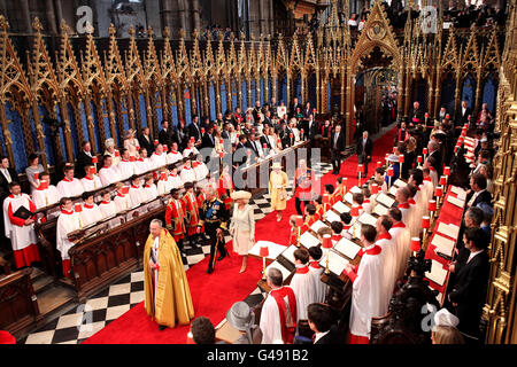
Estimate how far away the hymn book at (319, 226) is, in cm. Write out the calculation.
Edges: (310, 229), (324, 223)
Real span: about 28.7 cm
Apparent span = sqrt((324 - 310)^2 + (229 - 223)^2) = 15 px
Focal length: about 410 px
Depth = focal length * real span / apparent span = 410 * 28.7 / 15 = 784.5 cm
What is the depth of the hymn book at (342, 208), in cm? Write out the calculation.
Edges: (335, 202), (349, 212)
Real span: about 32.9 cm
Apparent span = sqrt((349 - 335)^2 + (212 - 202)^2) = 17 px
Depth = focal length * real span / apparent span = 410 * 32.9 / 17 = 793.5 cm
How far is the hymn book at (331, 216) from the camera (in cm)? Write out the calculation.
Edges: (326, 211), (340, 221)
Real span: about 31.6 cm
Apparent span = sqrt((340 - 326)^2 + (221 - 211)^2) = 17 px
Depth = focal length * real span / apparent span = 410 * 31.6 / 17 = 762.1 cm
